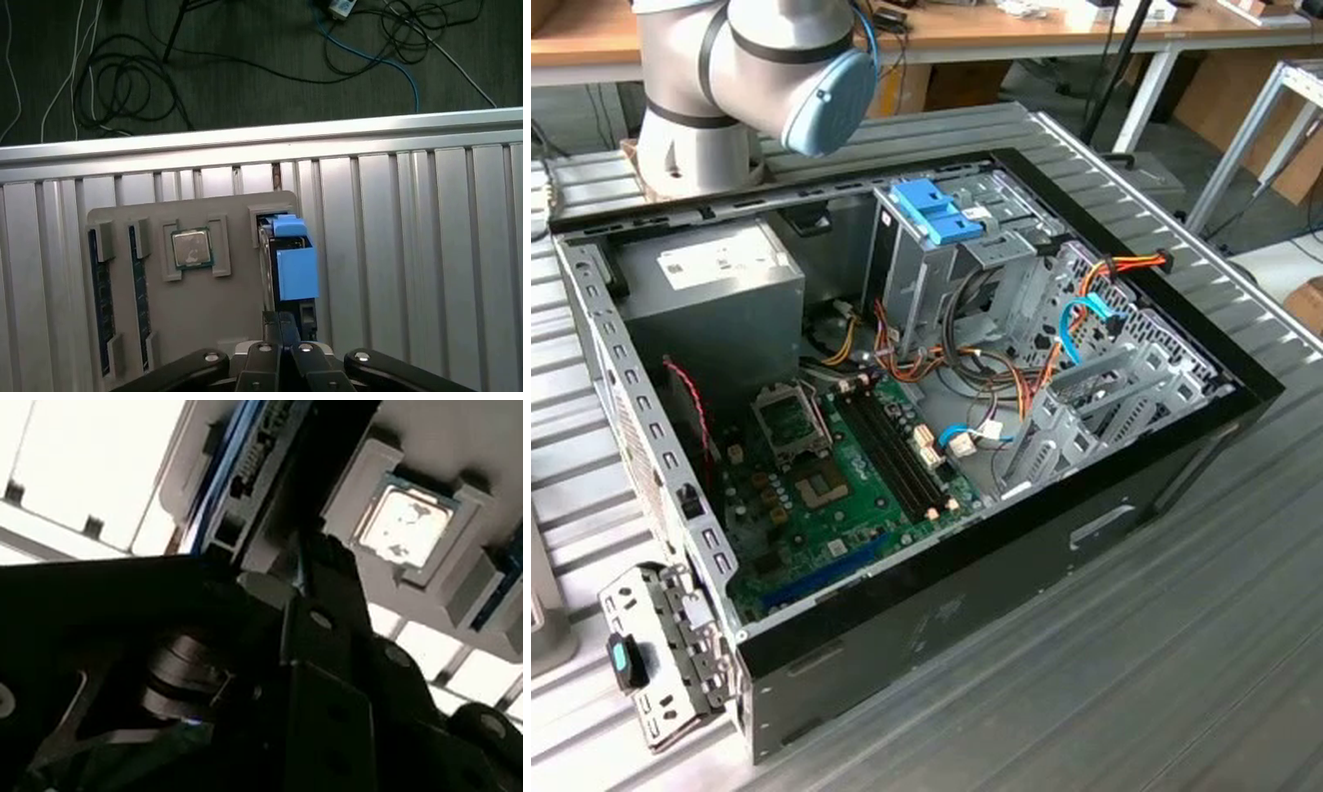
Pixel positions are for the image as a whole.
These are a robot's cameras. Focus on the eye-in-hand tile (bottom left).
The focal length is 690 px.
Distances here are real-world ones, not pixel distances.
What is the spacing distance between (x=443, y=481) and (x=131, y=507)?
0.15 meters

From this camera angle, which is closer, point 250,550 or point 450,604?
point 250,550

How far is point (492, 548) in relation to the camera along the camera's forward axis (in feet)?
1.08

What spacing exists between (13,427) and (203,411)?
8.8cm

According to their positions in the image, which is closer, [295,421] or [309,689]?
[309,689]

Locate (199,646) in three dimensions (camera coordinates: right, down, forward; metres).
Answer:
(-0.010, 0.008, 0.109)

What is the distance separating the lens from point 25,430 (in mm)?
314

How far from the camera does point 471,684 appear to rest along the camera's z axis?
14.81 inches

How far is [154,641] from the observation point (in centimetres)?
10.5

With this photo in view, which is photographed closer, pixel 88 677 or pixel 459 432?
pixel 88 677

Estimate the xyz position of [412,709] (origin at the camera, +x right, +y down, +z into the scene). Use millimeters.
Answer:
(25, 19, 113)

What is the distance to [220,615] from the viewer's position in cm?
11.1

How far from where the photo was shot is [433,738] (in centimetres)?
9.9

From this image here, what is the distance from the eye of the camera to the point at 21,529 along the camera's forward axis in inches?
13.30

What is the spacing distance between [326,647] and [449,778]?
3.2cm

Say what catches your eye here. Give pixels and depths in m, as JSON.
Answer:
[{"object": "disk", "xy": [302, 401], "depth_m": 0.151}, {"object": "chip", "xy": [407, 527], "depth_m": 0.312}]

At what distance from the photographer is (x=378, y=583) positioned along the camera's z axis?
13.31 inches
